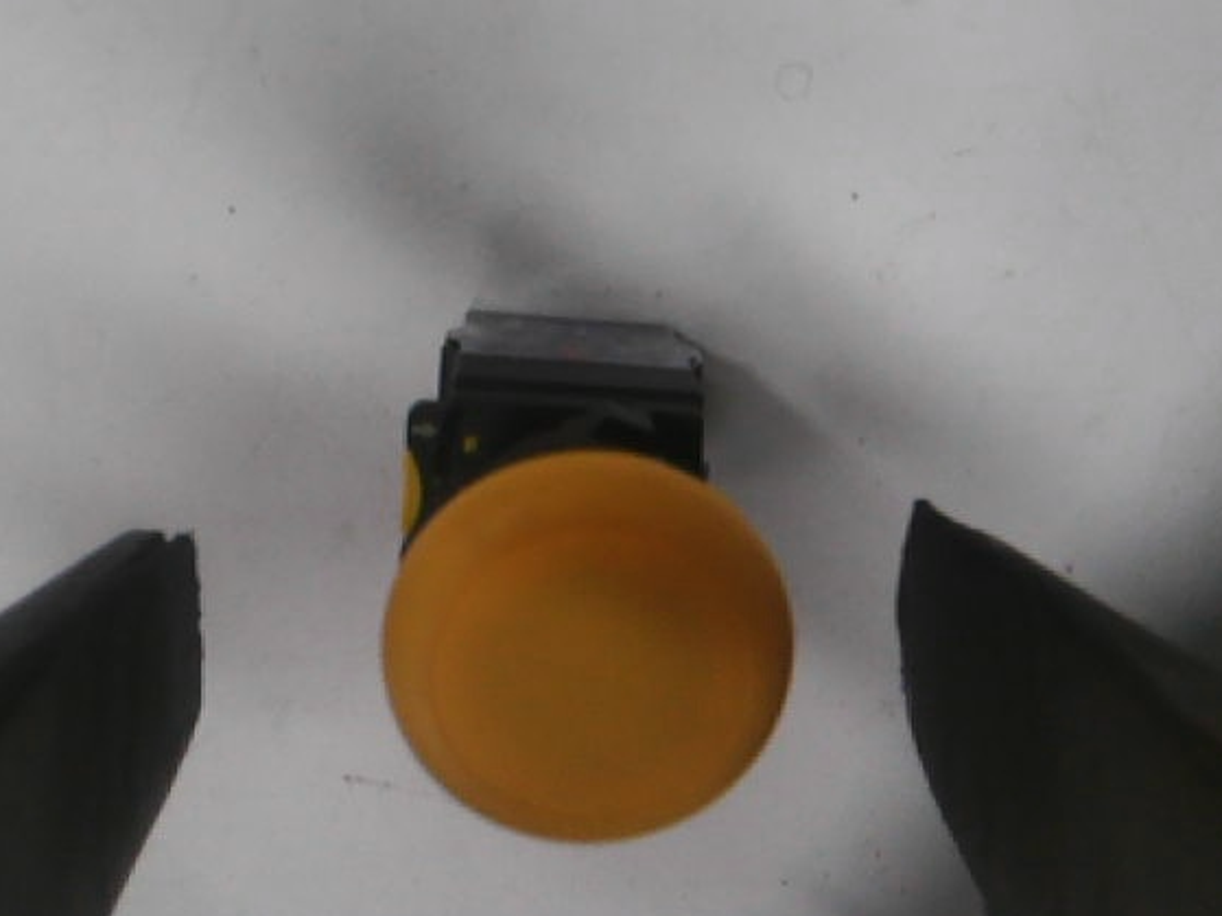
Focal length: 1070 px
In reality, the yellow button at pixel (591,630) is 3.8cm wide.
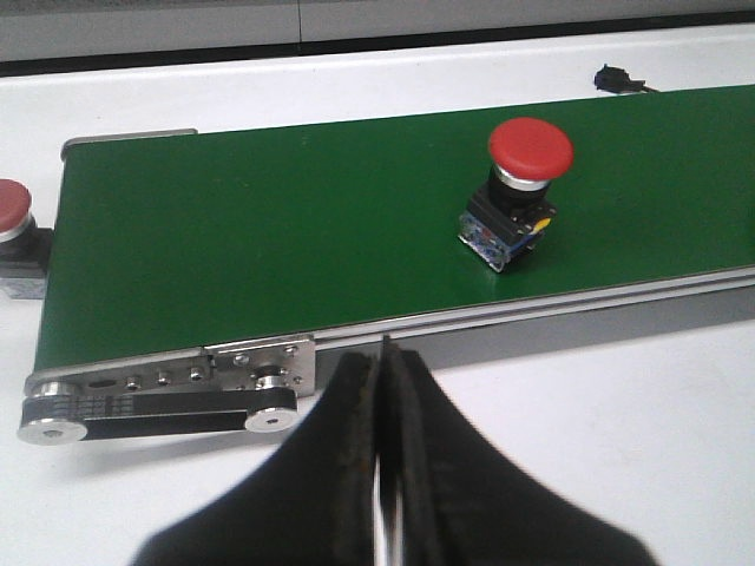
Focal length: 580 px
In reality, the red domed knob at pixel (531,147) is 3.7cm wide.
